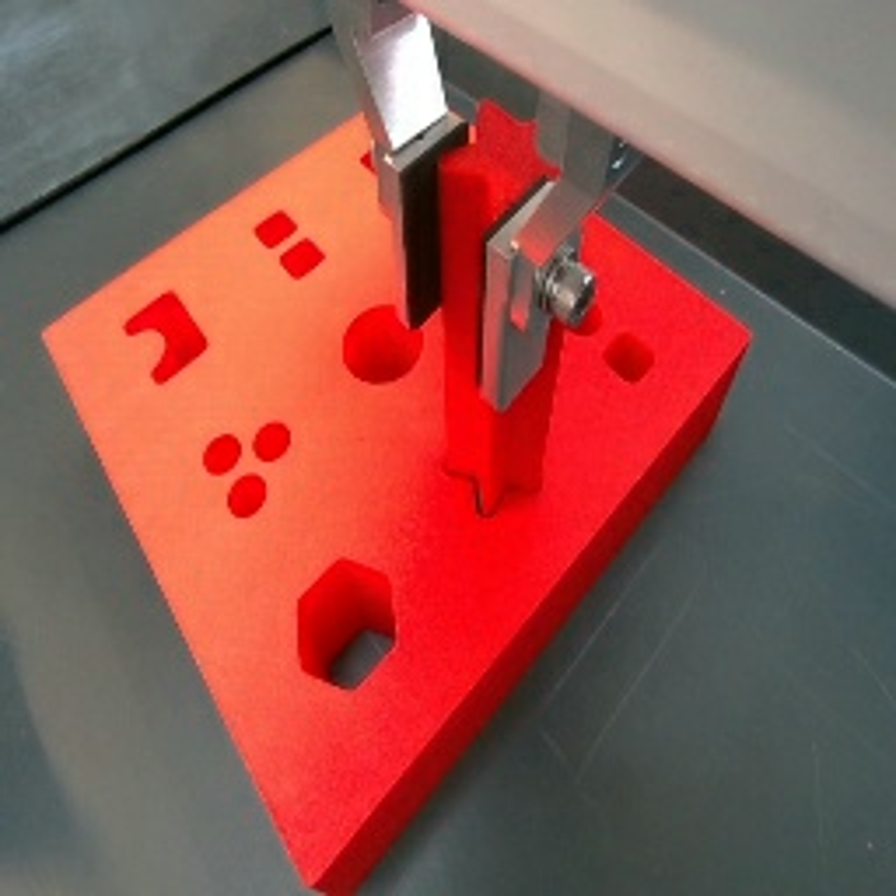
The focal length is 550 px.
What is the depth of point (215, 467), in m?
0.219
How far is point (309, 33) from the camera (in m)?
0.461
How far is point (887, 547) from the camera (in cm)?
23.4
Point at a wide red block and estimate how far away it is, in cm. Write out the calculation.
Position in the image: (267, 435)
Opposite edges: (114, 285), (553, 626)
Apparent size = sqrt((553 - 114)^2 + (626 - 285)^2) = 556 px
Physical size ≈ 23.4 cm
Distance from the camera = focal length * physical size / apparent size = 550 * 23.4 / 556 = 23.1 cm
